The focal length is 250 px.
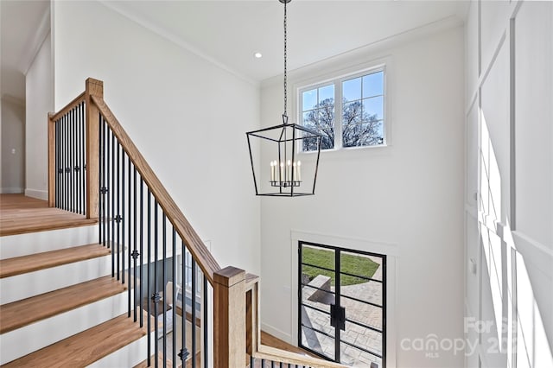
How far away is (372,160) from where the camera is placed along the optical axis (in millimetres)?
3855

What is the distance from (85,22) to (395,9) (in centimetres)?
356

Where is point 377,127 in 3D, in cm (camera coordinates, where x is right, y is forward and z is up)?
(157, 388, 89)

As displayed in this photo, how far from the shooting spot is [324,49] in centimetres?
381

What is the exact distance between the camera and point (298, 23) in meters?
3.20

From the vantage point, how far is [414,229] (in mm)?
3502

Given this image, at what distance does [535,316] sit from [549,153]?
645 millimetres

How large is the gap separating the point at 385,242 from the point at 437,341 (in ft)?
4.53

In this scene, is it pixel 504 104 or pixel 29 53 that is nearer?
pixel 504 104

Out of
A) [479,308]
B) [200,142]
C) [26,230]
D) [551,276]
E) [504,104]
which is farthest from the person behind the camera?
[200,142]

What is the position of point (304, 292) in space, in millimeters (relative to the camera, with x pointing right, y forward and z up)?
(521, 4602, -2012)

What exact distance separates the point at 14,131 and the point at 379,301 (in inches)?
343

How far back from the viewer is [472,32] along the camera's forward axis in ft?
8.41

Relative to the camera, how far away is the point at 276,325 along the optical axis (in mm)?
4832

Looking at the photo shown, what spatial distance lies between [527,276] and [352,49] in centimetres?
368

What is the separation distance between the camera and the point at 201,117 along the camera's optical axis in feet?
13.0

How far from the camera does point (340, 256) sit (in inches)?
167

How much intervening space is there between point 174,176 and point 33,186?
2553 millimetres

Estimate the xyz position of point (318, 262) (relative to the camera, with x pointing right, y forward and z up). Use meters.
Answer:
(0.76, 4.49, -1.41)

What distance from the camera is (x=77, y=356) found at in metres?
1.31

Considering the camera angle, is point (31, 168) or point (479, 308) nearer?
point (479, 308)

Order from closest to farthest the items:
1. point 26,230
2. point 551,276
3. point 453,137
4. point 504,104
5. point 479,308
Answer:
point 551,276, point 504,104, point 26,230, point 479,308, point 453,137

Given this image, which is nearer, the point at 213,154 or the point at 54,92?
the point at 54,92
